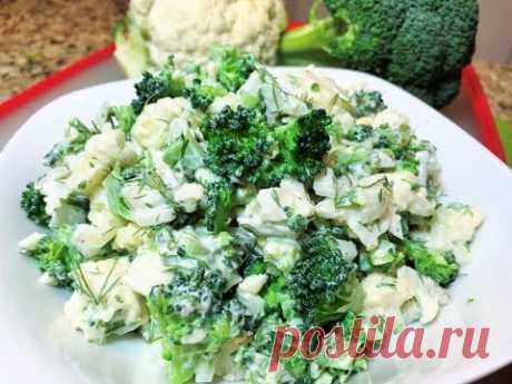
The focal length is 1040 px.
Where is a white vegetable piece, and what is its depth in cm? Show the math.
Location: (105, 302)
Opposite edges: (104, 341), (106, 259)
Span in pixels = sqrt((106 - 104)**2 + (341 - 259)**2) = 82 px
Real span ~ 3.6 cm
Depth = focal length * real span / span in pixels = 1040 * 3.6 / 82 = 45.7 cm
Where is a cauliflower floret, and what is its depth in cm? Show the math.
Location: (402, 294)
Opposite edges: (364, 292), (448, 299)
Span in pixels = sqrt((448 - 364)**2 + (299 - 292)**2) = 84 px
Real span ~ 3.9 cm
Depth = focal length * real span / span in pixels = 1040 * 3.9 / 84 = 48.3 cm
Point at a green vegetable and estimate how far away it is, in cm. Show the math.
Location: (324, 281)
Opposite edges: (314, 233), (332, 320)
Span in pixels = sqrt((332 - 314)**2 + (320 - 233)**2) = 89 px
Real span ~ 3.9 cm
Depth = focal length * real span / span in pixels = 1040 * 3.9 / 89 = 45.6 cm
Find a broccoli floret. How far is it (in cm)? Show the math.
Location: (266, 146)
Opposite edges: (208, 145), (328, 148)
Span in pixels = sqrt((328 - 208)**2 + (148 - 145)**2) = 120 px
Real span ~ 5.5 cm
Depth = focal length * real span / span in pixels = 1040 * 5.5 / 120 = 47.7 cm
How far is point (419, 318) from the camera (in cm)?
48.5
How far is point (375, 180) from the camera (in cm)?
49.0
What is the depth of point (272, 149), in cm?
48.2
